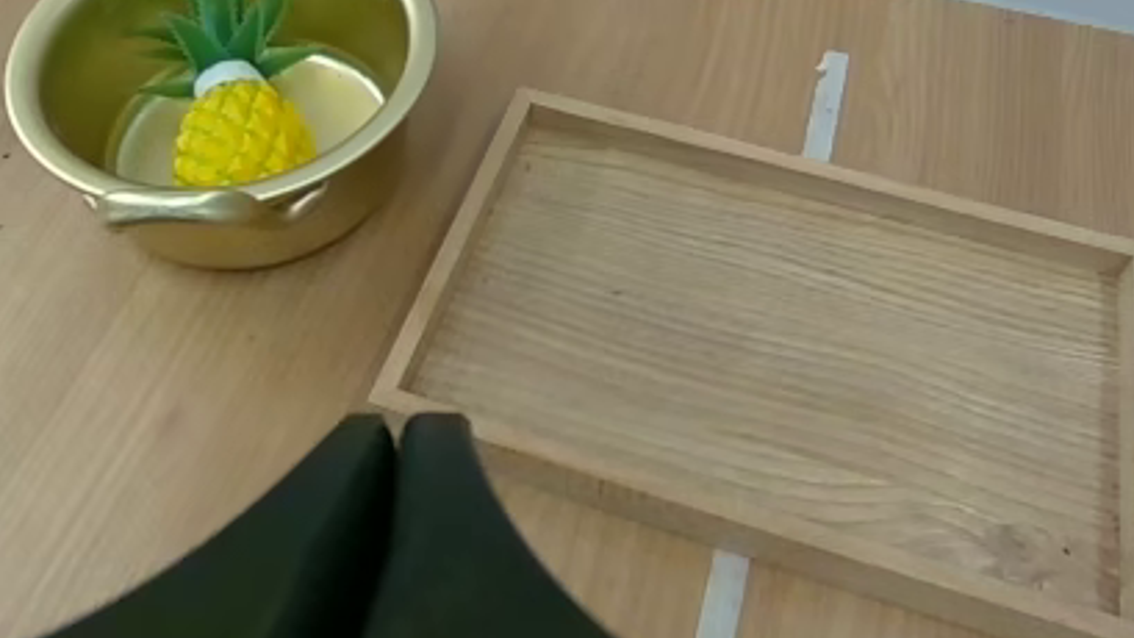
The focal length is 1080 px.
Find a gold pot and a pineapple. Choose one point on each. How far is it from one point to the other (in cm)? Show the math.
Gold pot: pixel (76, 73), depth ≈ 44.7 cm
Pineapple: pixel (242, 131), depth ≈ 40.9 cm
Gap in the image plane ≈ 8.4 cm
Depth gap = 44.7 - 40.9 = 3.8 cm
Distance = √(gap in the image plane² + depth gap²) = √(8.4² + 3.8²) = 9.2 cm
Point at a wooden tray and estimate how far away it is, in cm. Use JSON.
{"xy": [863, 381], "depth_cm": 39.3}
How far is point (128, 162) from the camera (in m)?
0.46
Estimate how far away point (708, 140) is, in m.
0.45
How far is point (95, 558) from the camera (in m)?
0.36
